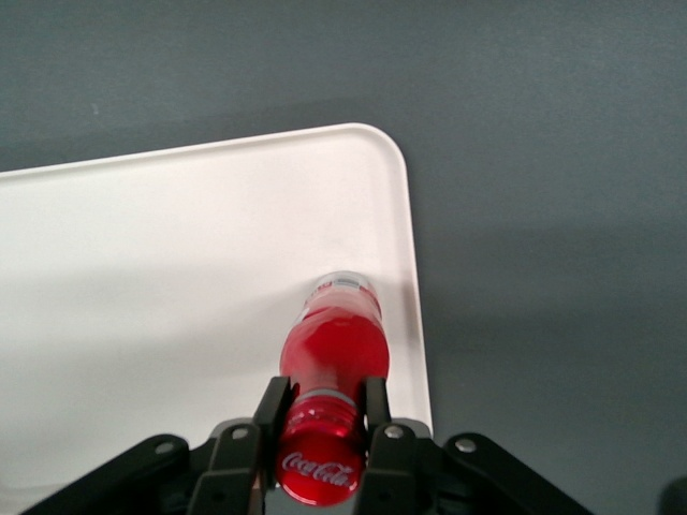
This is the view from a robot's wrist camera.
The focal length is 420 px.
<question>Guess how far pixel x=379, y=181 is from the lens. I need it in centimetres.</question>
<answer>27.6 cm</answer>
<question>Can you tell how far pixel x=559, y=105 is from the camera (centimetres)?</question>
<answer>26.8 cm</answer>
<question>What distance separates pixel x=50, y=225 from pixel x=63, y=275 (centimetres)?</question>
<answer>3.5 cm</answer>
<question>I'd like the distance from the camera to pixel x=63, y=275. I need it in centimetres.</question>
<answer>28.7 cm</answer>
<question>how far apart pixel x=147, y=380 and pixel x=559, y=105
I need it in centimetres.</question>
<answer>34.8 cm</answer>
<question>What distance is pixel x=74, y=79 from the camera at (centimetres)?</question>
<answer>25.9 cm</answer>
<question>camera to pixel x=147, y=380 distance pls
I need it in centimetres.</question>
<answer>30.7 cm</answer>
